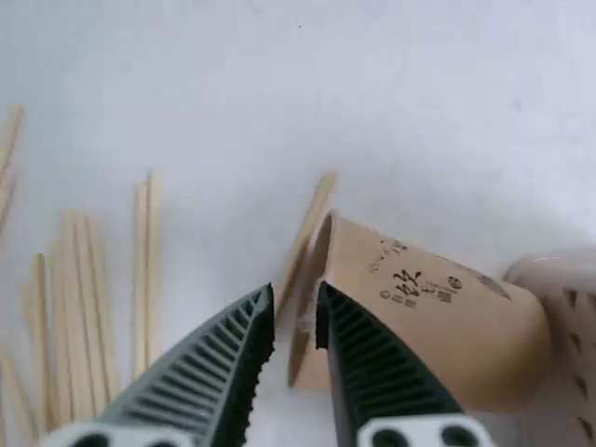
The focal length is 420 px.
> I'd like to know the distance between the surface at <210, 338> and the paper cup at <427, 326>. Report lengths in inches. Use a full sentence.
The distance of the surface at <210, 338> from the paper cup at <427, 326> is about 3.8 inches.
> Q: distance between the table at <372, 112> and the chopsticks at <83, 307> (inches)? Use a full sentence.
The table at <372, 112> and the chopsticks at <83, 307> are 7.5 inches apart.
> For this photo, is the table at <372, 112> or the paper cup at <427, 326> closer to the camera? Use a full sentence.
Looking at the table at <372, 112> and the paper cup at <427, 326>, the camera sits closer to the paper cup.
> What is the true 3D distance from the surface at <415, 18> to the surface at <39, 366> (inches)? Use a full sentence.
The vector from the surface at <415, 18> to the surface at <39, 366> has a length of 11.0 inches.
